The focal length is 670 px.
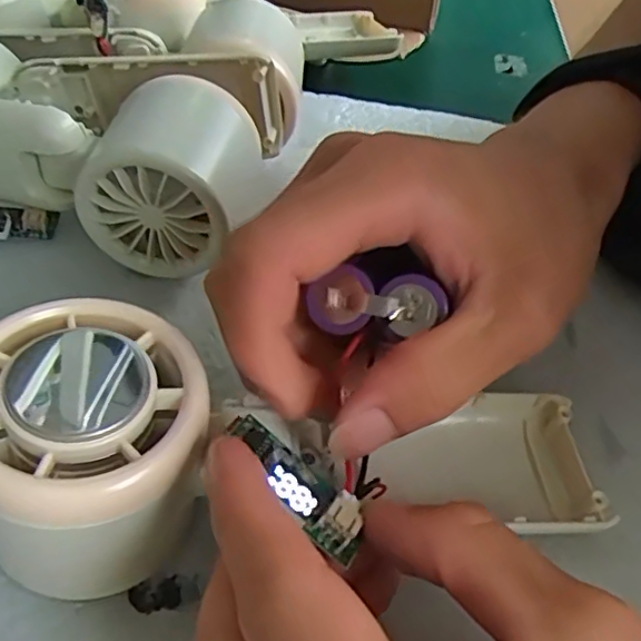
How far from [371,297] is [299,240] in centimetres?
3.3

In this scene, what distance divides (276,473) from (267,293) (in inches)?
1.49

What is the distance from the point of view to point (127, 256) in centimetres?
24.3

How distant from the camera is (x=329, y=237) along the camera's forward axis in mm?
143

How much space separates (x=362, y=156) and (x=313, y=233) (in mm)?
23

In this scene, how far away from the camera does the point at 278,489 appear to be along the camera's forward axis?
13.7 cm

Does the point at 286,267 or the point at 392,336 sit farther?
the point at 392,336

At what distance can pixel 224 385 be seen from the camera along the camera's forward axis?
21.9cm

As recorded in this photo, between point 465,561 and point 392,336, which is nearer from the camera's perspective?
point 465,561

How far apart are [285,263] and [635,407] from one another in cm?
14.7

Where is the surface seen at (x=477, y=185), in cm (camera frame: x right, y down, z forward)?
(3.7, -3.2, 15.6)

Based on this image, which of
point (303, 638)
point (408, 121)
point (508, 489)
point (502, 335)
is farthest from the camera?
point (408, 121)

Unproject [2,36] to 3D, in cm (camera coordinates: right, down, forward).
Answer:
(-13.7, -12.3, 28.8)

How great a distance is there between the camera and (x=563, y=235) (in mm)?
168

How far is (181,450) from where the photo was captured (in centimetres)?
14.3

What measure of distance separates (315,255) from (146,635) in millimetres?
102

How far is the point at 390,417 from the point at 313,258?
0.04 metres

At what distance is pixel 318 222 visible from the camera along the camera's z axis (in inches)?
5.55

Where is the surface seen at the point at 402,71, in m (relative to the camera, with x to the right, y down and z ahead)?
(0.051, -0.154, 0.413)

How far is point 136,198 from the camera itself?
0.737ft

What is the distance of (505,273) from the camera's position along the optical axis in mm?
159

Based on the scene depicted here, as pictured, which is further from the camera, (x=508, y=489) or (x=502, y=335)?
(x=508, y=489)

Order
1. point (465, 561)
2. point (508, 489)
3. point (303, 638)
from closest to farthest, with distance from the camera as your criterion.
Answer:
point (303, 638), point (465, 561), point (508, 489)
